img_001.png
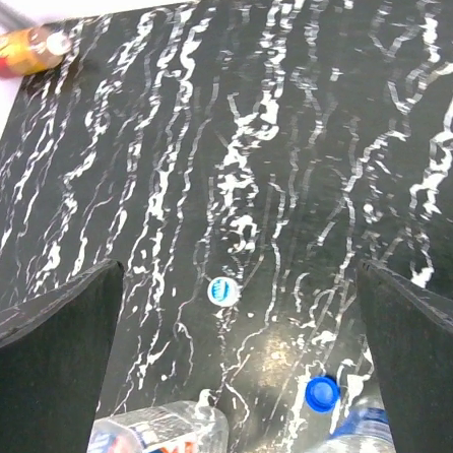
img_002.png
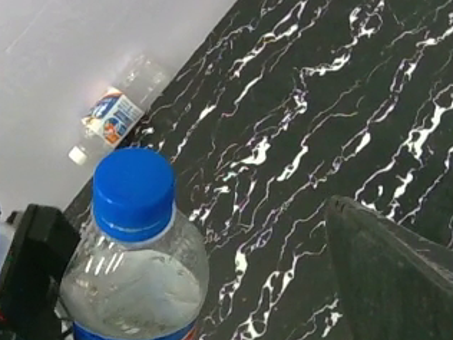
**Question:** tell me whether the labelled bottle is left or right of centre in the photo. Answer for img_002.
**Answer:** Left.

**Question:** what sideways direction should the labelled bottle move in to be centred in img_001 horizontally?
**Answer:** Left.

